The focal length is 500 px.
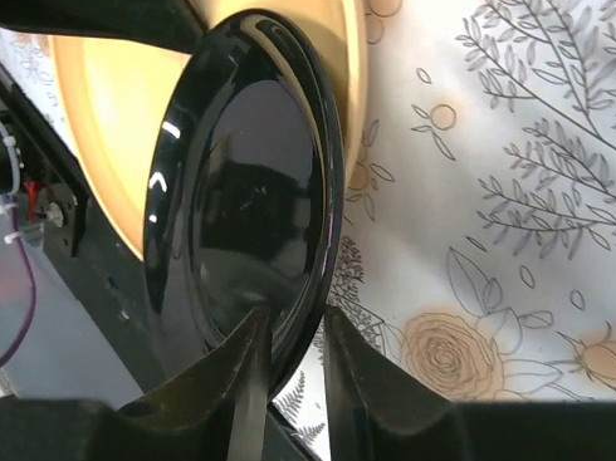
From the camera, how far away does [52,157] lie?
366mm

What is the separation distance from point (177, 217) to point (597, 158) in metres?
0.17

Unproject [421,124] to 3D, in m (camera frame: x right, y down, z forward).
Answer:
(0.038, -0.035, 0.165)

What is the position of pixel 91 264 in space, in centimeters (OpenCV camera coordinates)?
(-16.8, 2.6, 37.8)

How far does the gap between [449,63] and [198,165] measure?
0.11 m

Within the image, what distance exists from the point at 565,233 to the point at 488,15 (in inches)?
2.61

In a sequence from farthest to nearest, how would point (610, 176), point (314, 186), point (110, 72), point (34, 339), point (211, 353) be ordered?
1. point (34, 339)
2. point (110, 72)
3. point (314, 186)
4. point (610, 176)
5. point (211, 353)

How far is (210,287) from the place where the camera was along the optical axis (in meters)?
0.21

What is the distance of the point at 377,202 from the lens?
0.18 meters

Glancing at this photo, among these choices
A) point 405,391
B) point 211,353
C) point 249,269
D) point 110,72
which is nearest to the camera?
point 405,391

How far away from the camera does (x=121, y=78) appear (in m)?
0.26

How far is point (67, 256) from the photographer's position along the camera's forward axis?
394 mm

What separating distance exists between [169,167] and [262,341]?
13.0 centimetres

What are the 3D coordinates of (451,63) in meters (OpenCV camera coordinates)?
(0.044, -0.051, 0.154)

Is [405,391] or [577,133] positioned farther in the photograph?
[577,133]

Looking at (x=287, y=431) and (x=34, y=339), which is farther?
(x=34, y=339)

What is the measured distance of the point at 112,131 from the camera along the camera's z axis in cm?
27.3

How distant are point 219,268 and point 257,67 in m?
0.08

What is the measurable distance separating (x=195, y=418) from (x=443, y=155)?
124mm

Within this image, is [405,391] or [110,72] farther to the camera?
[110,72]

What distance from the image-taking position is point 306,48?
14.9cm

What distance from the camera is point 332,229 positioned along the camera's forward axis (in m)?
0.14

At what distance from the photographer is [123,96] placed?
10.38 inches
